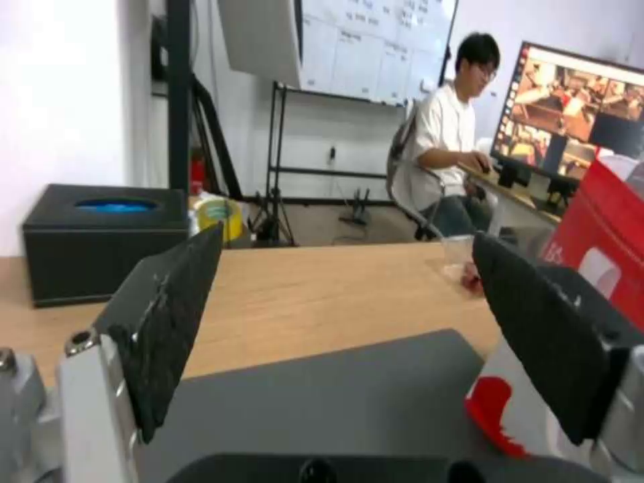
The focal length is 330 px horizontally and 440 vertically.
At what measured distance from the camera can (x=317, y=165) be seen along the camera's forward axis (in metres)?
3.107

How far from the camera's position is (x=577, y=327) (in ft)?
0.276

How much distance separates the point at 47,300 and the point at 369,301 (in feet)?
1.658

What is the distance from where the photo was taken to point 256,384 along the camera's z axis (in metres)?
0.418

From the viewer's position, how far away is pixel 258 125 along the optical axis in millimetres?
2818

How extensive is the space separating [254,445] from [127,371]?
0.316 m

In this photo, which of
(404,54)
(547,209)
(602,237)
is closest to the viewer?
(602,237)

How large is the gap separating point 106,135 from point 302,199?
2615 mm

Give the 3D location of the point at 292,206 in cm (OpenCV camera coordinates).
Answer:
(-27.8, -25.7, 311.2)

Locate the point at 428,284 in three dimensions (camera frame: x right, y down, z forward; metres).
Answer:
(0.234, 0.068, 0.713)

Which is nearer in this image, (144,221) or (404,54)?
(144,221)

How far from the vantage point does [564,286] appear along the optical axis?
0.092 meters

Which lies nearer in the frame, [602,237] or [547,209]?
[602,237]

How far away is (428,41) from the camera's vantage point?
296.7cm

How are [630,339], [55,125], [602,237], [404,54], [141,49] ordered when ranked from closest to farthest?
[630,339]
[602,237]
[55,125]
[141,49]
[404,54]

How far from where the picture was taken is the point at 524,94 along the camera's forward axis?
52.93 inches

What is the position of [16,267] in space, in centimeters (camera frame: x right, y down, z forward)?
(-47.9, 3.0, 50.0)

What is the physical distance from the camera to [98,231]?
1.462 ft

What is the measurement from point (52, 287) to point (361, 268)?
1.746ft

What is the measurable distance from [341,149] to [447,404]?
2826 millimetres

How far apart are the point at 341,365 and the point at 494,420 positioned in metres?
0.207

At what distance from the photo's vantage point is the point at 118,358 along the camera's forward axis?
75mm
